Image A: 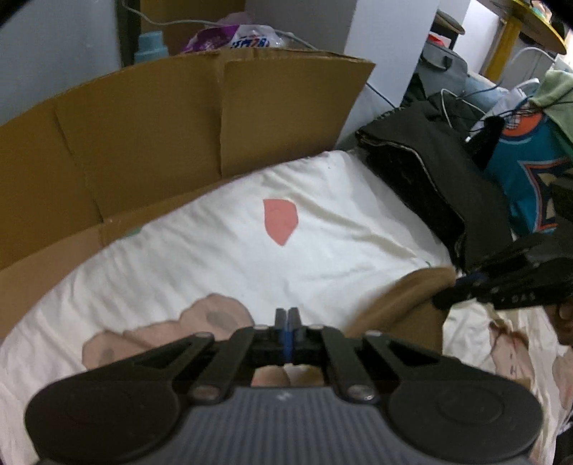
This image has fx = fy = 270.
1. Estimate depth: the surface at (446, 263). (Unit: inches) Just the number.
13.9
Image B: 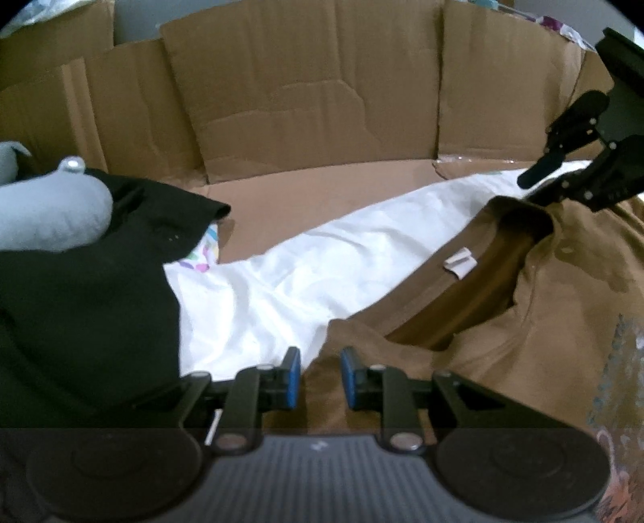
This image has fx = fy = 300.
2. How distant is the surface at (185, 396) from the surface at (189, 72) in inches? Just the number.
11.6
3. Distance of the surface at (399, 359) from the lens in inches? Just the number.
5.9
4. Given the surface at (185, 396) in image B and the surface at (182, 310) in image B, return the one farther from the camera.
surface at (182, 310) in image B
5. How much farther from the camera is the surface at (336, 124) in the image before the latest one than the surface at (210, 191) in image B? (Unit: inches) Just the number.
3.8
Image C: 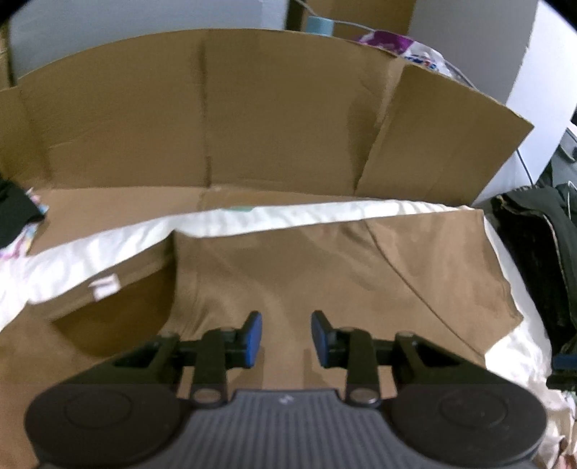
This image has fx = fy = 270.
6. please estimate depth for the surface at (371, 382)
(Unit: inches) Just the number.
2.4
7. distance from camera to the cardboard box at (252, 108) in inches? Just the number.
10.9
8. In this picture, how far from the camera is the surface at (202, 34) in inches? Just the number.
7.8
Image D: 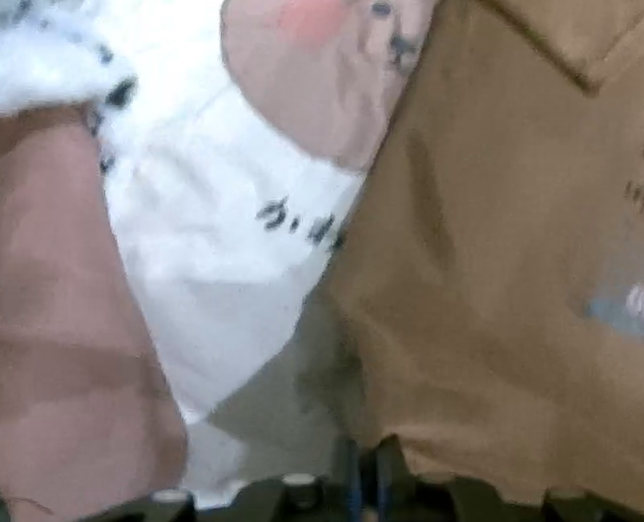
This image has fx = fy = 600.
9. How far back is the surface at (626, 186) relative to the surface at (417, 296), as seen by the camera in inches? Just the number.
1.8
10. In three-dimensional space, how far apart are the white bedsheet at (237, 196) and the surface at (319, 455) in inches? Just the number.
5.5
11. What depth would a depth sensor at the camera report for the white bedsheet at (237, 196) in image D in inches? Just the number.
11.6
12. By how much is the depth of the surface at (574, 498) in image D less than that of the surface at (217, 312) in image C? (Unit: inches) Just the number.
5.3
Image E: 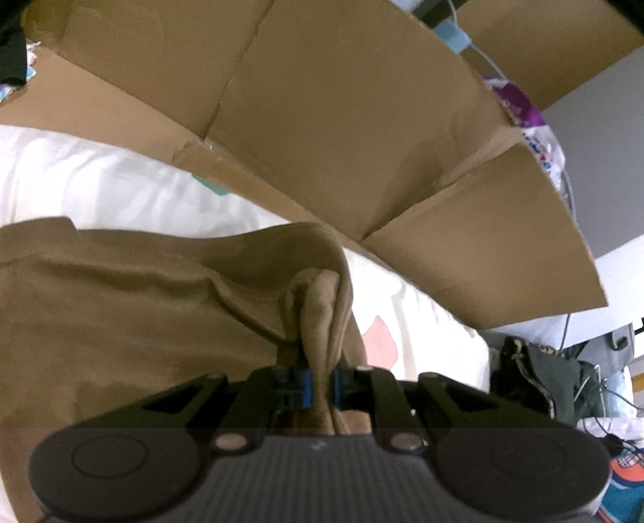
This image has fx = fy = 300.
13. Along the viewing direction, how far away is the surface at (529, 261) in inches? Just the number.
8.5
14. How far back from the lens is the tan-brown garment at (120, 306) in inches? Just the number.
5.8
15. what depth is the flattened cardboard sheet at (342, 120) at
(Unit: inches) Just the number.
8.4
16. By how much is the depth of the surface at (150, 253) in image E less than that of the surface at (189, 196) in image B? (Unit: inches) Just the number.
3.8
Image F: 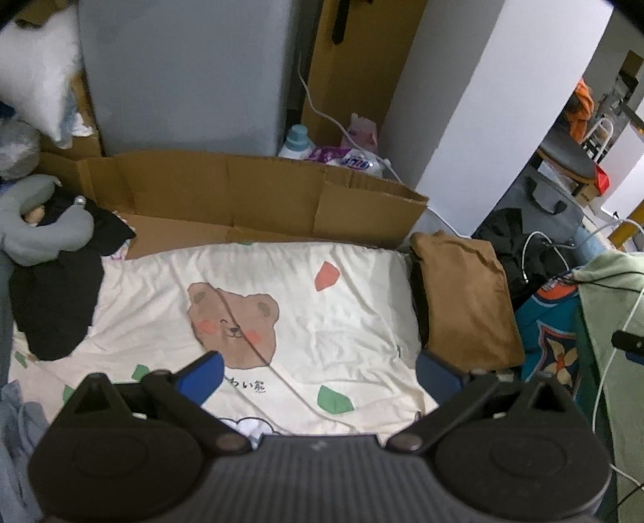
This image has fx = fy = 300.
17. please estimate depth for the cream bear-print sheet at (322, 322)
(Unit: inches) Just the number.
23.0
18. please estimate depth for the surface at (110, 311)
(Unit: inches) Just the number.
19.0
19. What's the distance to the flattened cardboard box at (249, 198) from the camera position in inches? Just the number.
24.5
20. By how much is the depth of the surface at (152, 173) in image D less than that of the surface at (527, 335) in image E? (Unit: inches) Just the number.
1.9
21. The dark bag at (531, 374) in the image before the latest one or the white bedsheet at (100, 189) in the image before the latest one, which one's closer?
white bedsheet
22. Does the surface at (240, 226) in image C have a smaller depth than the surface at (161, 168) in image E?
Nope.
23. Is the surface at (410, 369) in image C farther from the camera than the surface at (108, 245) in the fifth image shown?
Nope.
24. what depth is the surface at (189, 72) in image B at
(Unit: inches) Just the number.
8.9
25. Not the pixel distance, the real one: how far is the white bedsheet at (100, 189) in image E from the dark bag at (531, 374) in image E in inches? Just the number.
18.8
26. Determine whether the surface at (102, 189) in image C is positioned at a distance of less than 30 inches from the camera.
Yep.
